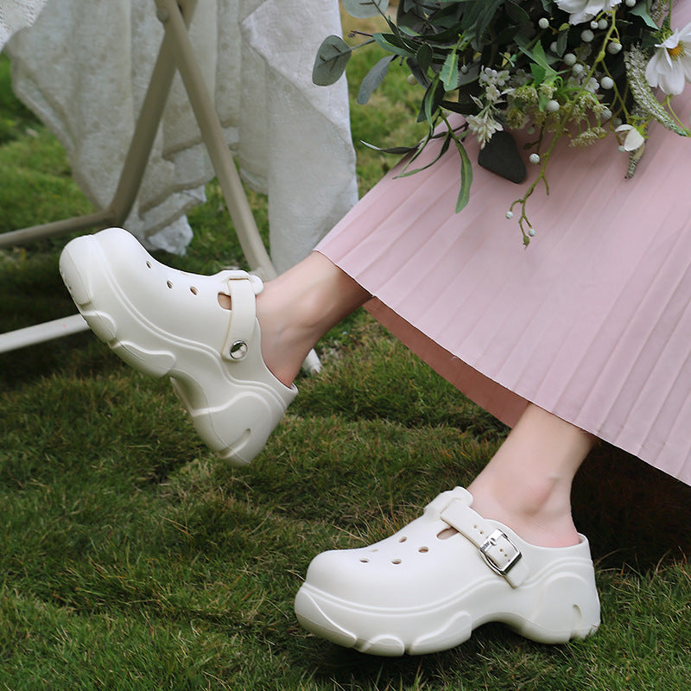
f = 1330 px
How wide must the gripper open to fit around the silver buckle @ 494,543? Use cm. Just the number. 2.9
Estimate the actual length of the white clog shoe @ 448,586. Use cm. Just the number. 25.0
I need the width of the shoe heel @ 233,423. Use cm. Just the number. 6.4
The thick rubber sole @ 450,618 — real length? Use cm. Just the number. 24.6
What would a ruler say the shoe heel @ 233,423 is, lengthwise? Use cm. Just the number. 9.8
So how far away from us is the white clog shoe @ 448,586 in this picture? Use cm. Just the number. 111.7
